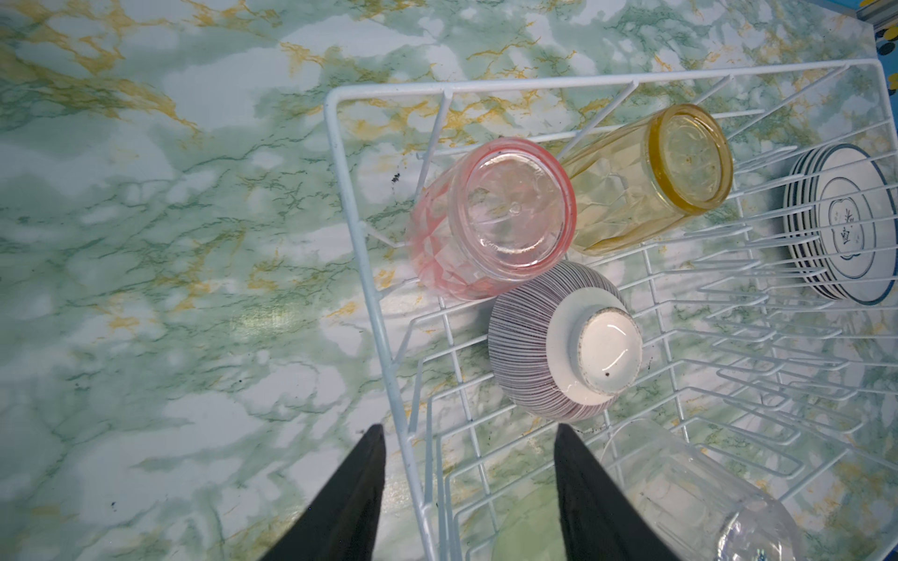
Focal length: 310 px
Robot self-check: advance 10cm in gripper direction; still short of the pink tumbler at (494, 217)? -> No.
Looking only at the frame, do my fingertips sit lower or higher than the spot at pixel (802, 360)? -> Lower.
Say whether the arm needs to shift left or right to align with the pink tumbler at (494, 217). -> right
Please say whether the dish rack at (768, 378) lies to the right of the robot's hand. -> Yes.
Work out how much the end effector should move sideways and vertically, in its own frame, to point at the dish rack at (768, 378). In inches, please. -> right: 12.7, then down: 6.8
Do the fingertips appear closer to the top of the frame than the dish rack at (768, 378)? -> No.
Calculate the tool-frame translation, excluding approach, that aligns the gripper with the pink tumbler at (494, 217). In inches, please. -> right: 0.5, then up: 1.6
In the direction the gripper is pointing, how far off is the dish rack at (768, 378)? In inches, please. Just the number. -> 7.2
